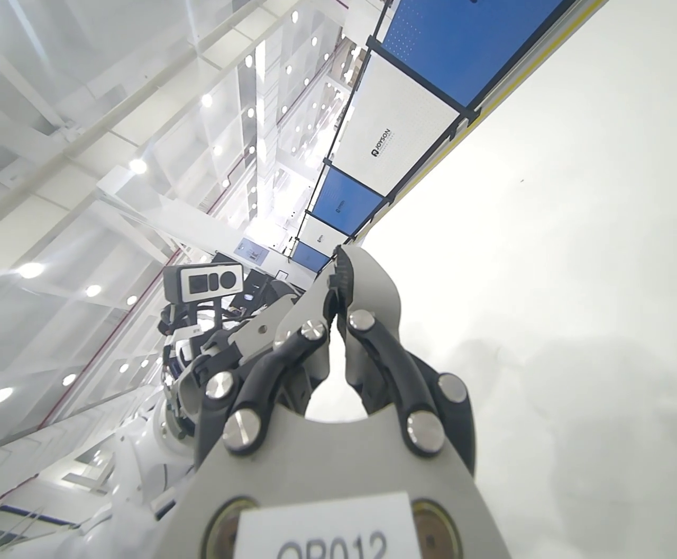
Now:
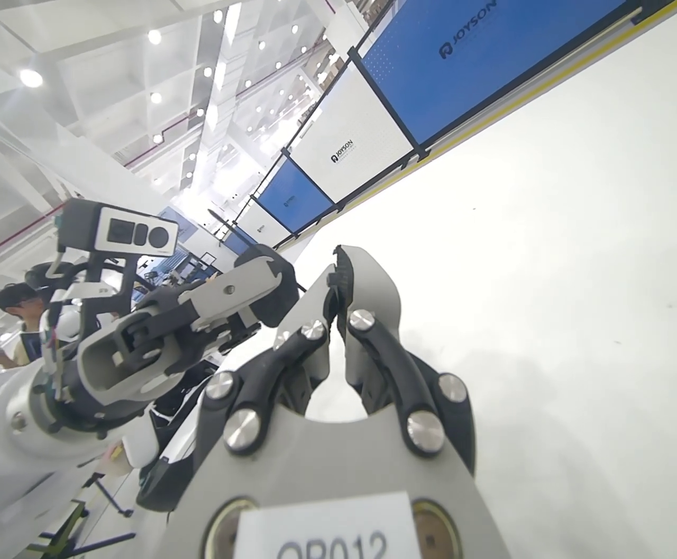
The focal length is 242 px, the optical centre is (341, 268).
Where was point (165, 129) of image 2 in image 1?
[229, 174]
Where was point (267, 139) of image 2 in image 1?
[310, 154]
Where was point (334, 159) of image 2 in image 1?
[375, 153]
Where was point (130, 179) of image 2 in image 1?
[213, 223]
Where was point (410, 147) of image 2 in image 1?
[456, 113]
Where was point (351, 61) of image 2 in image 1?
[372, 50]
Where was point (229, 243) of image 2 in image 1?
[296, 257]
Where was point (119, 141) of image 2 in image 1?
[199, 194]
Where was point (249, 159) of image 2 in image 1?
[299, 177]
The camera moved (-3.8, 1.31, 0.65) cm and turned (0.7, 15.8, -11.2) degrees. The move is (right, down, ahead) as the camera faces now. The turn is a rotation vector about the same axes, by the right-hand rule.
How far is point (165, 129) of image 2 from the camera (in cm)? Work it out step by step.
Match in image 1: (229, 174)
Lens distortion: small
With the camera's turn undone = (229, 174) rotated by (-0.7, -15.8, 11.2) degrees = (161, 130)
Disparity in x = 161 - 165 = -4 px, too small to triangulate
Depth ≈ 590.2 cm
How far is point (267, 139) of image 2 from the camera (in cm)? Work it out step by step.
Match in image 1: (310, 154)
Lens distortion: small
With the camera's turn undone = (310, 154) rotated by (-0.7, -15.8, 11.2) degrees = (263, 140)
Disparity in x = 263 - 267 = -4 px, too small to triangulate
Depth ≈ 622.6 cm
